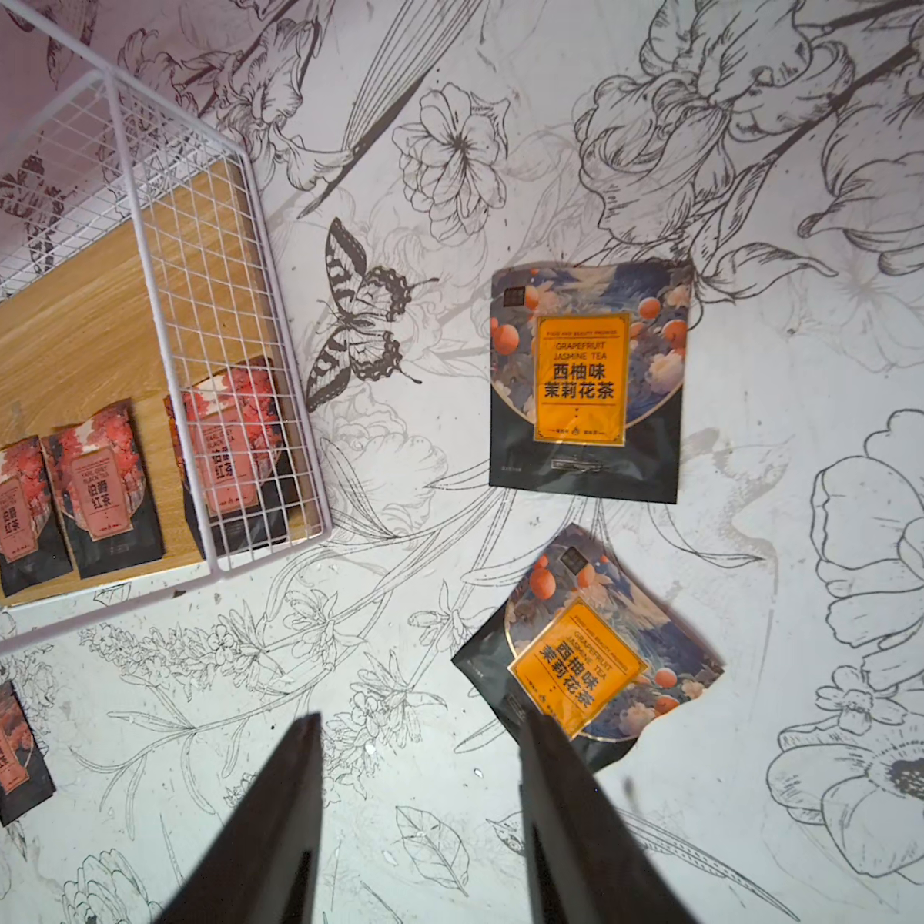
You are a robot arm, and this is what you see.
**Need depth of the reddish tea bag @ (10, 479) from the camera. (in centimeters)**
About 35.6 cm

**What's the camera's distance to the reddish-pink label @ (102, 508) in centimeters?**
About 32.2 cm

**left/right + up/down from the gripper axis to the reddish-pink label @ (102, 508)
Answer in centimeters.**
Left by 19.9 cm / down by 8.5 cm

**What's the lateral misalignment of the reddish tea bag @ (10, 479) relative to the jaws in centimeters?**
Left by 28.4 cm

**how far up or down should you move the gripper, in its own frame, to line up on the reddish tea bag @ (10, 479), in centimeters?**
Down by 8.6 cm

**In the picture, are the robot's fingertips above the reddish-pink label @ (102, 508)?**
No

